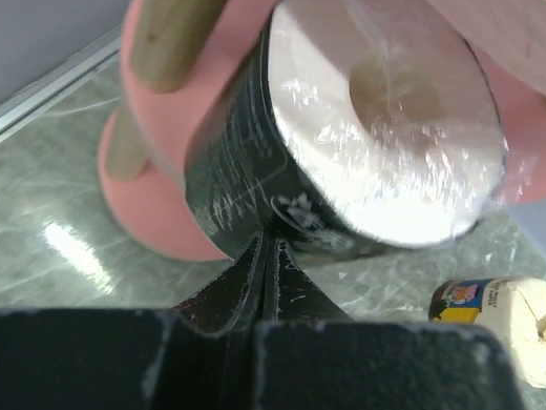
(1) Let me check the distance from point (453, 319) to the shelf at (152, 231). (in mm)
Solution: 347
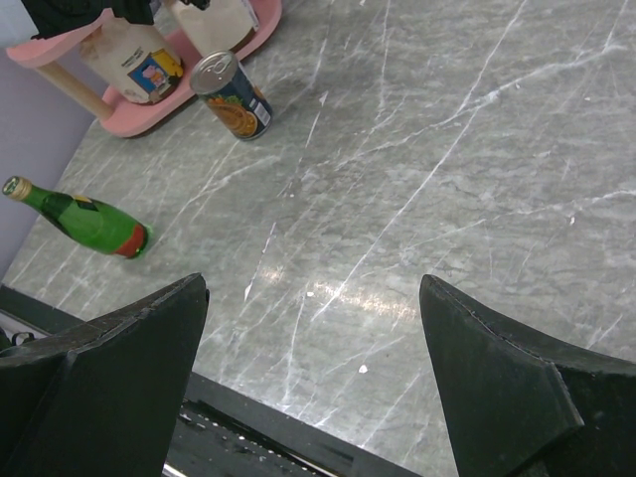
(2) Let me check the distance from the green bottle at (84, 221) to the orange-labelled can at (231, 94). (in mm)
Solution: 254
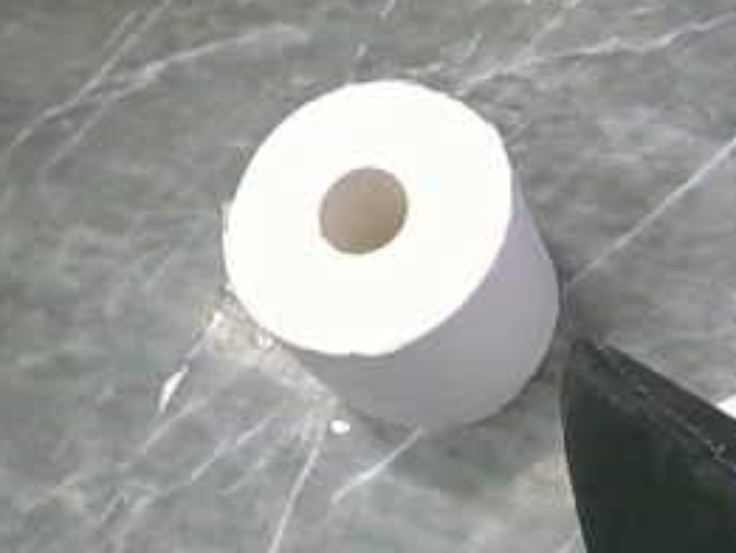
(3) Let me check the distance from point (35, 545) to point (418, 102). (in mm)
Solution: 274
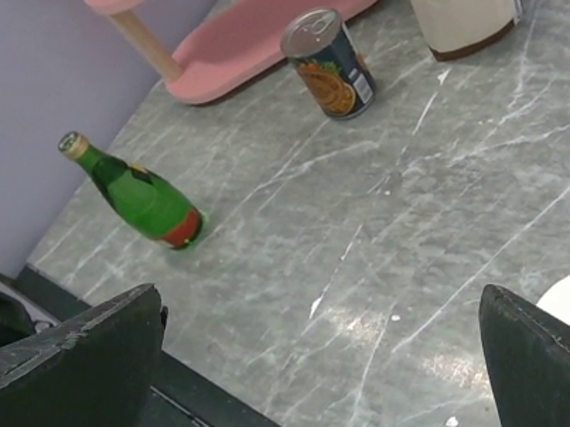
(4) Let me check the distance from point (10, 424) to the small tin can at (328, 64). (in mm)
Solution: 563
